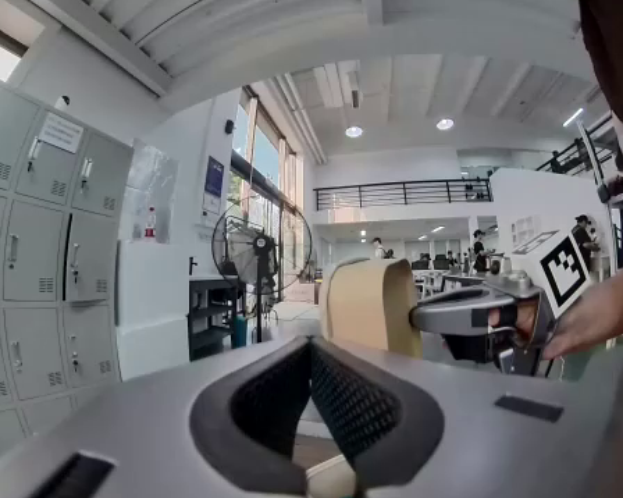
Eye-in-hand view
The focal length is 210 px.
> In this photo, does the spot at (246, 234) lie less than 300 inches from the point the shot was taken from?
Yes.
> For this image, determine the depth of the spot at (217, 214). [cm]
Estimated at 240 centimetres.
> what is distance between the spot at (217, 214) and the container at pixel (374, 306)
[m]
~2.58 metres
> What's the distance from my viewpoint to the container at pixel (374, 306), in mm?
Close to 153 millimetres.
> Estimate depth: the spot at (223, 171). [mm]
Somewhere near 2473 millimetres.
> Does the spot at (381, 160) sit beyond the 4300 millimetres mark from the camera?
Yes.
